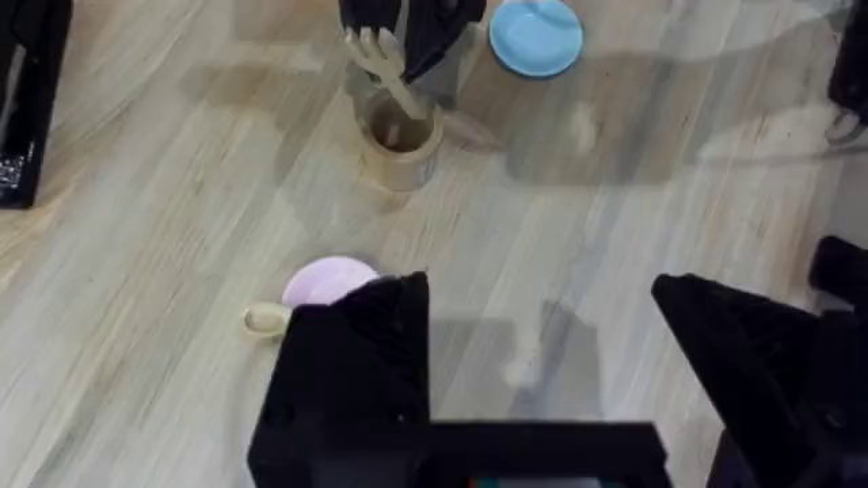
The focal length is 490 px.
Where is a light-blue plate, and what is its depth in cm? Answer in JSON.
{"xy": [535, 27], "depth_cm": 42.2}
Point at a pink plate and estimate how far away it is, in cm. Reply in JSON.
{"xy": [332, 275], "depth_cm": 36.2}
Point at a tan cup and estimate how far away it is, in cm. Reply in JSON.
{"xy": [402, 140], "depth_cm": 37.8}
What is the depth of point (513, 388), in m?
0.360
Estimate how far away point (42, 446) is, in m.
0.332
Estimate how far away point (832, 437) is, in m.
0.095
